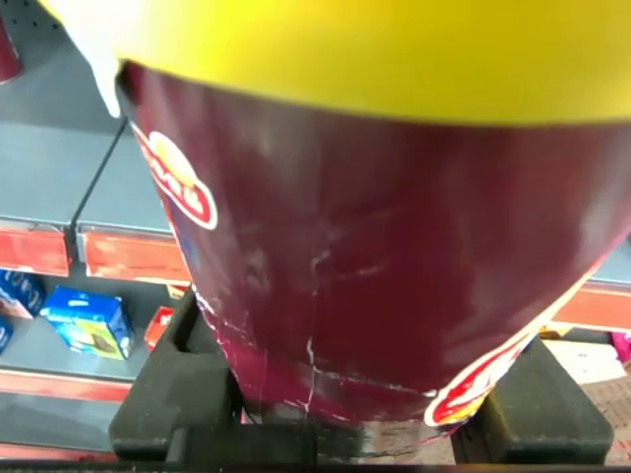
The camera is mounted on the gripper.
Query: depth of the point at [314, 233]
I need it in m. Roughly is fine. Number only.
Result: 0.05
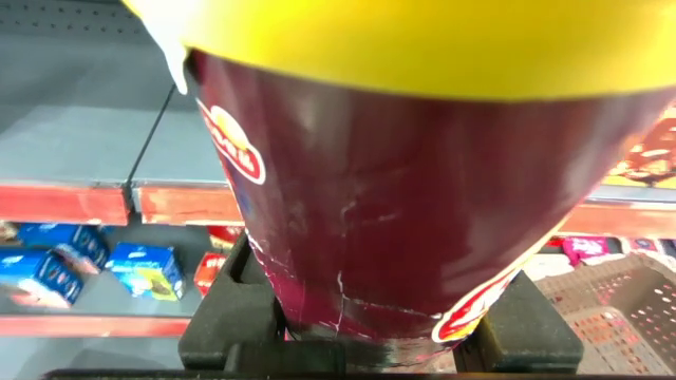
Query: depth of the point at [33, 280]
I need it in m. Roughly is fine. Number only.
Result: 0.59
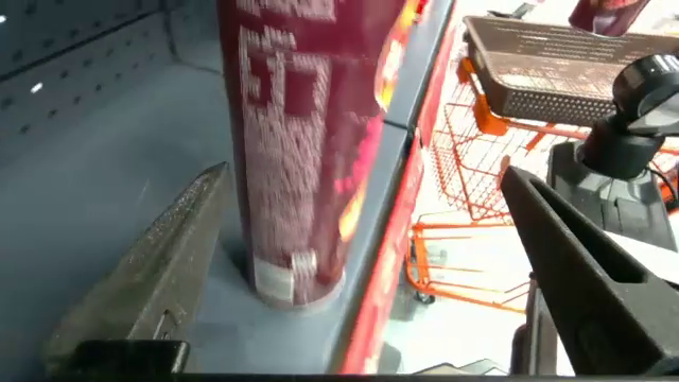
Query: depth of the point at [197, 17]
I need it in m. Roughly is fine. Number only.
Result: 0.46
